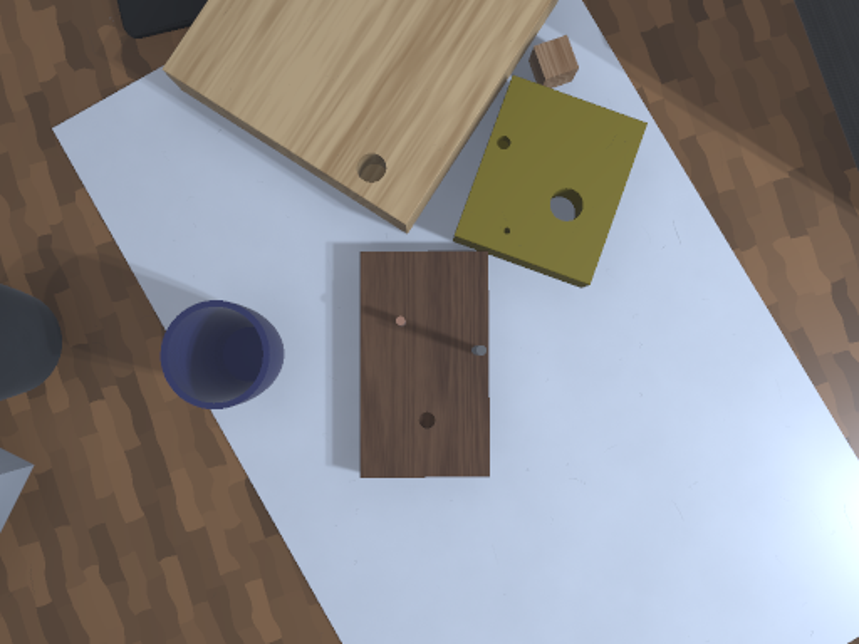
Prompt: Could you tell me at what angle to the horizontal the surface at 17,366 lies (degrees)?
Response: 86

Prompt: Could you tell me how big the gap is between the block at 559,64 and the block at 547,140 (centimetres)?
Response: 0.6

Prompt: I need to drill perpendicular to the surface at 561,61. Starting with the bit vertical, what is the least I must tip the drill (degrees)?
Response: 0

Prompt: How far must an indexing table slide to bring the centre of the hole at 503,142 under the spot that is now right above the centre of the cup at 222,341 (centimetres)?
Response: 24.1

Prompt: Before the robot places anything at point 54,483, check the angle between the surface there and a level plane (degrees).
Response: 0

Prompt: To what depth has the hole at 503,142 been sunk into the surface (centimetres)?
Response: 1.1

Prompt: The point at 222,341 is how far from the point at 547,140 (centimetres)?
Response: 27.9

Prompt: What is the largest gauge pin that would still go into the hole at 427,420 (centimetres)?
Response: 1.2

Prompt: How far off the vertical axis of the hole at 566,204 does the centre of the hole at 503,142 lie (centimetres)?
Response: 6.4

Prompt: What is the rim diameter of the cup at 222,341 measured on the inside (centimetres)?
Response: 6.0

